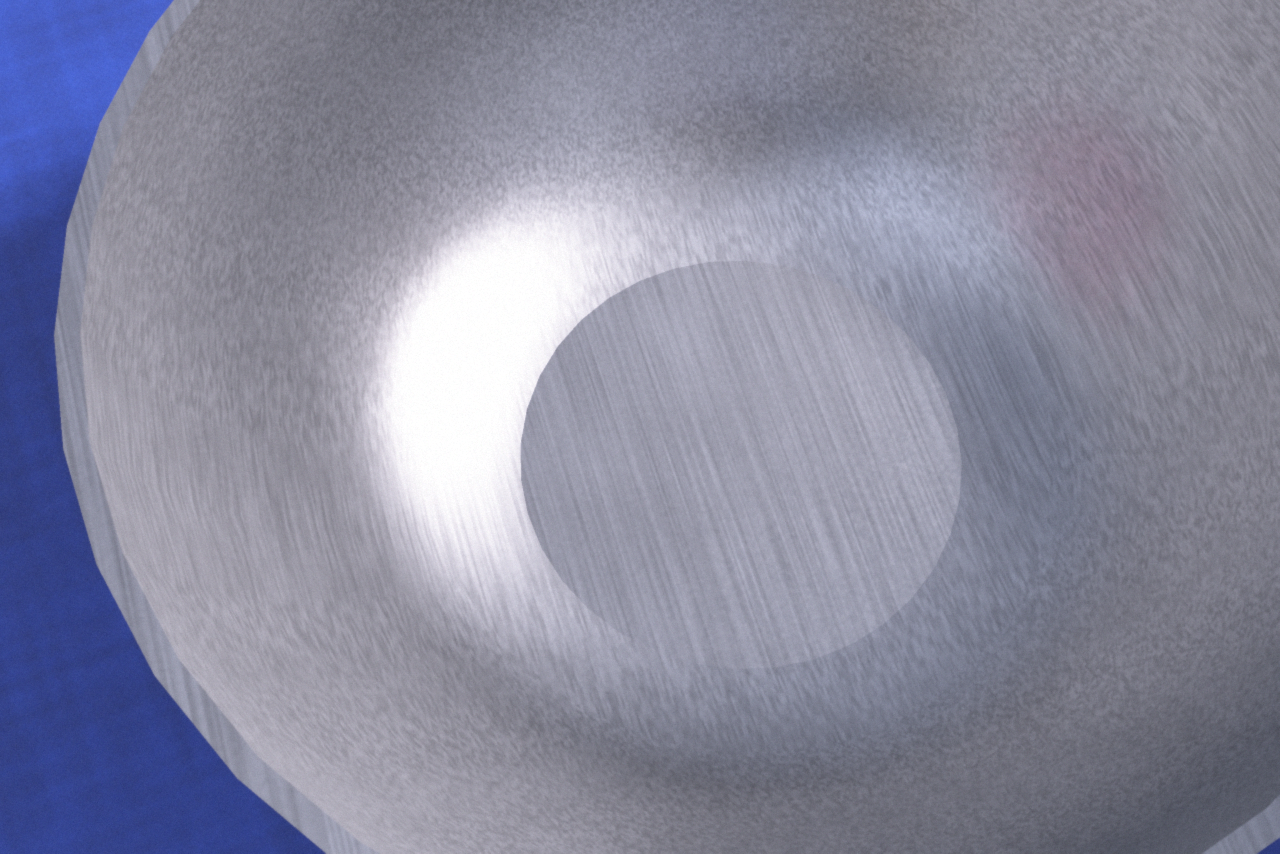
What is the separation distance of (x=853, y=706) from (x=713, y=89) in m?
0.10

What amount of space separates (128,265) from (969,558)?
0.414 feet

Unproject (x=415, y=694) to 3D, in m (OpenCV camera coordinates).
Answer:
(-0.030, 0.036, 0.219)

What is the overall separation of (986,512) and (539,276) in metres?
0.08

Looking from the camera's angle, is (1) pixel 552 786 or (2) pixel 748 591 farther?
(2) pixel 748 591

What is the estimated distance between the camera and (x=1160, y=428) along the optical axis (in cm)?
23.7

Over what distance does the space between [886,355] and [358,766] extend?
0.11 metres

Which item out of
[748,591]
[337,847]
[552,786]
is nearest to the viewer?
[337,847]

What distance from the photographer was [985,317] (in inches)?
10.16

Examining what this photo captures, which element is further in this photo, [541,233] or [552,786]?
[541,233]

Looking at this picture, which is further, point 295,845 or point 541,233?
point 541,233

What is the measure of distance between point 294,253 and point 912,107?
99 millimetres

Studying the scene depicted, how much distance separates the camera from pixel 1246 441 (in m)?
0.23

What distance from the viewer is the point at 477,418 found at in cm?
25.2

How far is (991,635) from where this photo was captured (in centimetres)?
23.7

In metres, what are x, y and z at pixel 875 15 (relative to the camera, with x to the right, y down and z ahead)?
(0.037, -0.064, 0.255)

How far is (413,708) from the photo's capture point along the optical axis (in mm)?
217

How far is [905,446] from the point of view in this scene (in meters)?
0.25

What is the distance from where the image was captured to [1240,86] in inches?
8.94

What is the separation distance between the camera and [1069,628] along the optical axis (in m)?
0.23

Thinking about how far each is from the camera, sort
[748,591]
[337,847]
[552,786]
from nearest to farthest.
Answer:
[337,847] → [552,786] → [748,591]

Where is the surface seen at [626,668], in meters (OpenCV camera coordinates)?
(-0.002, 0.035, 0.237)

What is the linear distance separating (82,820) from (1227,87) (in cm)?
19.2
